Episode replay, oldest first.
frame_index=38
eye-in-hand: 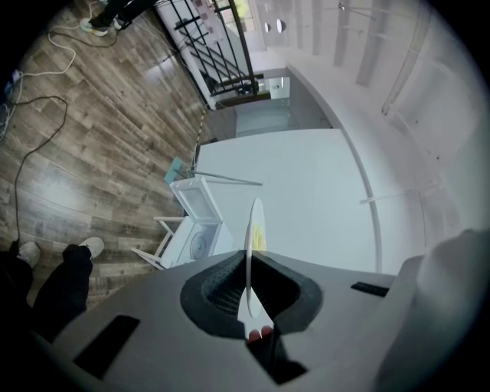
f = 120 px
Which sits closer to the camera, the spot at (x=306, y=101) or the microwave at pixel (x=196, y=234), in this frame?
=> The microwave at pixel (x=196, y=234)
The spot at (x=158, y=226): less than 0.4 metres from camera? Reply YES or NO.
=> NO
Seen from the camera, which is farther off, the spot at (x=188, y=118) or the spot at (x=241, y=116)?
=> The spot at (x=241, y=116)
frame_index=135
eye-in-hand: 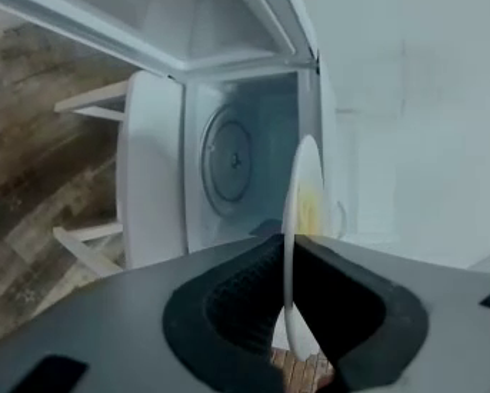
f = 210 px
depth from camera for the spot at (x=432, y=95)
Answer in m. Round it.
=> 0.4 metres
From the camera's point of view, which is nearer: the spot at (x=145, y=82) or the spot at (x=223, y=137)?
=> The spot at (x=145, y=82)
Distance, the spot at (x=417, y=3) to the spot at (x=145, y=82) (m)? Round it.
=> 0.7 metres
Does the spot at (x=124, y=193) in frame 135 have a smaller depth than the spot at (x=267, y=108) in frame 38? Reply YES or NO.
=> YES
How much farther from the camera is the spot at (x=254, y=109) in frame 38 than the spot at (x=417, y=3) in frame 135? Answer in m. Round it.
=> 4.0 metres
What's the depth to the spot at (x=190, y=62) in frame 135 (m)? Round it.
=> 0.3 metres
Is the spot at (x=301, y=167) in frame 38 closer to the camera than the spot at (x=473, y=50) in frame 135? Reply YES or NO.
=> NO
